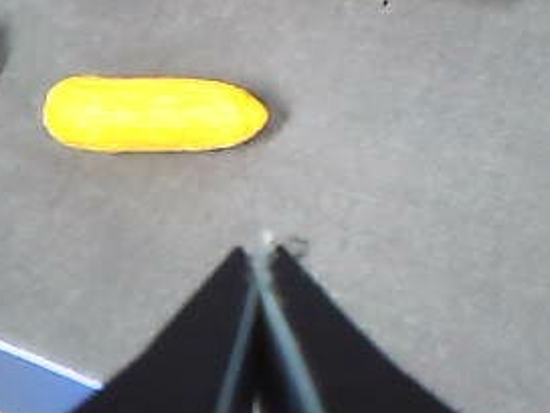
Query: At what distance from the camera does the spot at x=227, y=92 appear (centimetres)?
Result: 49.9
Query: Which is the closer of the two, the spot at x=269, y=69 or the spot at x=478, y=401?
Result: spot at x=478, y=401
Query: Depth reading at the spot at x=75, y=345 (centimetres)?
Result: 50.5
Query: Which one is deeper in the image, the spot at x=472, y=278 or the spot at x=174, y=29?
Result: spot at x=174, y=29
